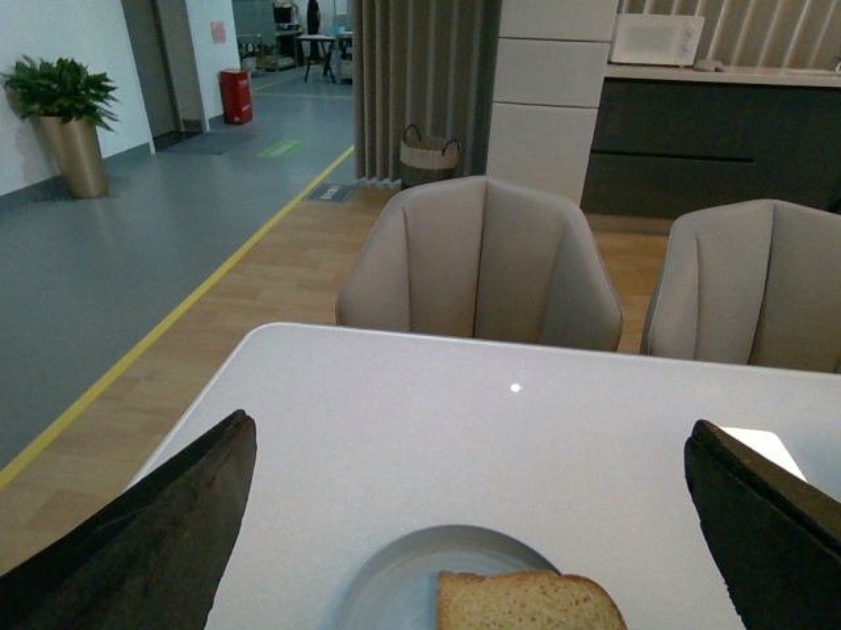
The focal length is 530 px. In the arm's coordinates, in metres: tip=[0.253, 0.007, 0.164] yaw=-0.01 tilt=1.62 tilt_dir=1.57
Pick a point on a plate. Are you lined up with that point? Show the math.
Plate: pixel (396, 578)
Going straight down, the gripper lands: below the picture
Offset right in the picture: about -0.019 m
Offset up in the picture: about 0.216 m
Picture right, in the arm's axes = (cos(yaw), sin(yaw)) = (cos(-0.01), sin(-0.01)) = (1.000, -0.010)
Picture up, in the arm's axes = (-sin(yaw), cos(yaw)) = (0.010, 1.000)
Move = offset right * picture right + offset up * picture up = -0.019 * (1.000, -0.010) + 0.216 * (0.010, 1.000) = (-0.017, 0.216) m
Target = tip + move = (0.253, 0.007) + (-0.017, 0.216) = (0.236, 0.223) m
Distance to move = sqrt((-0.017)^2 + 0.216^2) = 0.217 m
Lined up (within 0.02 m)? 0.217 >= 0.02, so no
